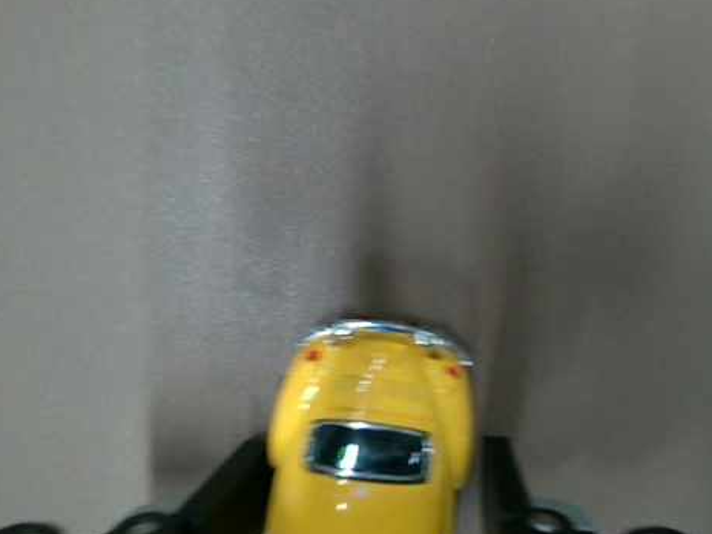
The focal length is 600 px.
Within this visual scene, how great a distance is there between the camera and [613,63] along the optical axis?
137 millimetres

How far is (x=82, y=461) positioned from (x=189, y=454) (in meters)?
0.03

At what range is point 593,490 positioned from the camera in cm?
15.0

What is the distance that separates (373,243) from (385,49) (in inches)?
1.83

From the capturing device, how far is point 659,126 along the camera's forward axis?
138mm

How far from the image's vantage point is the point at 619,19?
0.447 feet

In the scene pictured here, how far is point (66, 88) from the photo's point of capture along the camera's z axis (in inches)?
5.72

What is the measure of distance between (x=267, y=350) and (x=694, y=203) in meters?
0.11

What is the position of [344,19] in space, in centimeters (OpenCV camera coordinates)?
(-0.3, -5.9, 14.0)

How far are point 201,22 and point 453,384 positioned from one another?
0.340 feet

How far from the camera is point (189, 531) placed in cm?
11.8

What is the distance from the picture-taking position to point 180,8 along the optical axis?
142mm

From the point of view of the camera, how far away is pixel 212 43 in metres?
0.14

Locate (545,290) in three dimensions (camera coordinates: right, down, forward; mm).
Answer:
(47, 6, 145)
